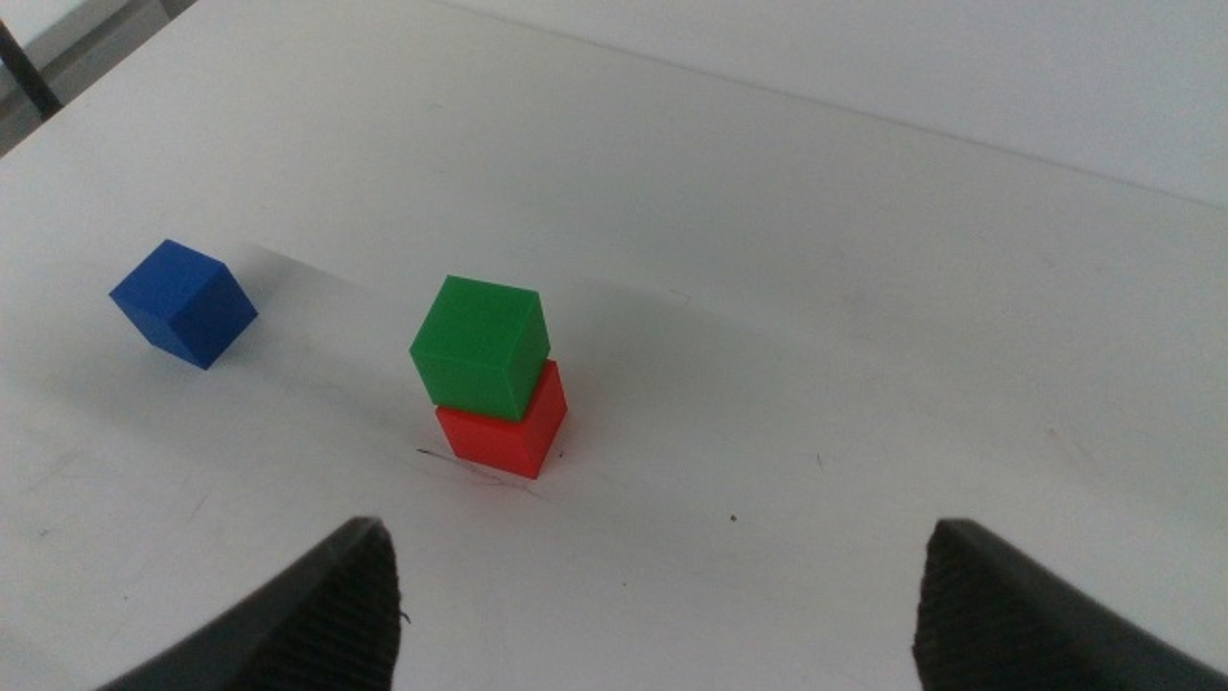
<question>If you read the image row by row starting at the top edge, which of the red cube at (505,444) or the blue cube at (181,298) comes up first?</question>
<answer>the blue cube</answer>
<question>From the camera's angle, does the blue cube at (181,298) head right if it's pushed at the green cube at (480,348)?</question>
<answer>yes</answer>
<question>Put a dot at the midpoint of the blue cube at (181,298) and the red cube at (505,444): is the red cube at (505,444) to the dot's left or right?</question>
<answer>right</answer>
